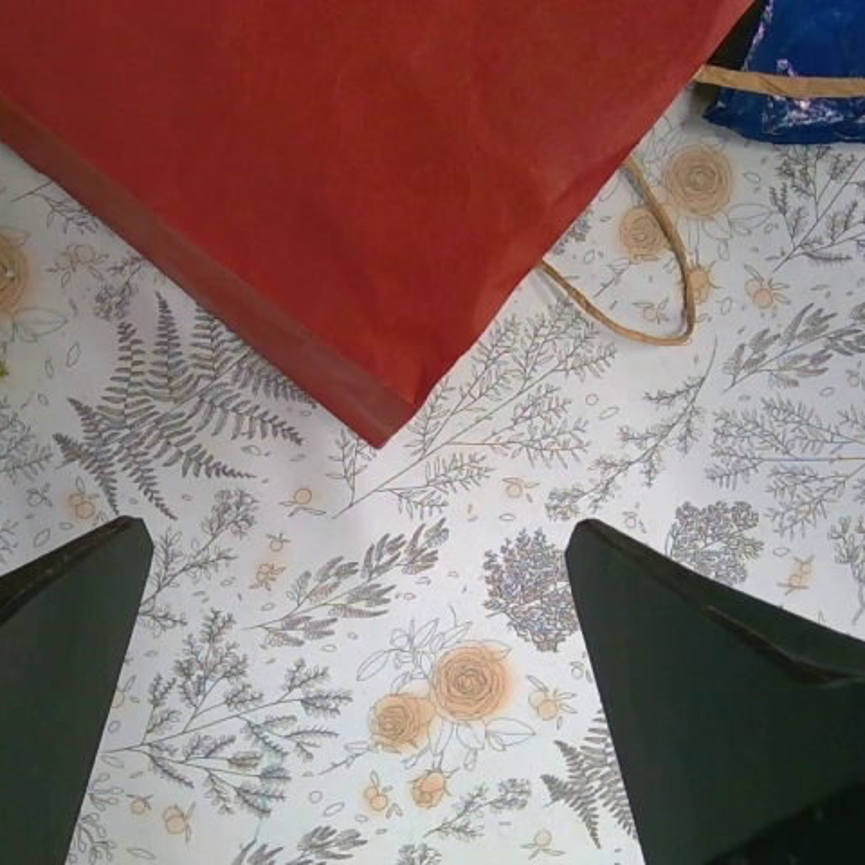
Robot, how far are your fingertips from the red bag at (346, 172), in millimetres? About 110 mm straight-line.
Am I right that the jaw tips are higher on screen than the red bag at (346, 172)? No.
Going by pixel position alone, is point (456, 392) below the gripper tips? No.
